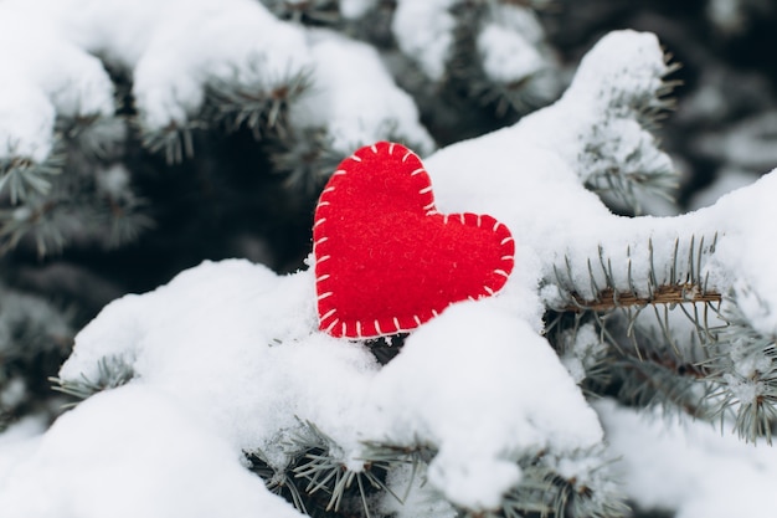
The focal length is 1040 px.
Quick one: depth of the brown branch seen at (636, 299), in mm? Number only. 408
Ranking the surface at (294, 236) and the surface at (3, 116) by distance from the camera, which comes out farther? surface at (294, 236)
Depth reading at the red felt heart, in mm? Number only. 415
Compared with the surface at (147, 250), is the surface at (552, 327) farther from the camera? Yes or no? No
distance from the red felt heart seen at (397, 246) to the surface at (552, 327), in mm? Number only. 88
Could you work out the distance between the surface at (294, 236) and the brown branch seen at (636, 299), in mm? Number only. 246
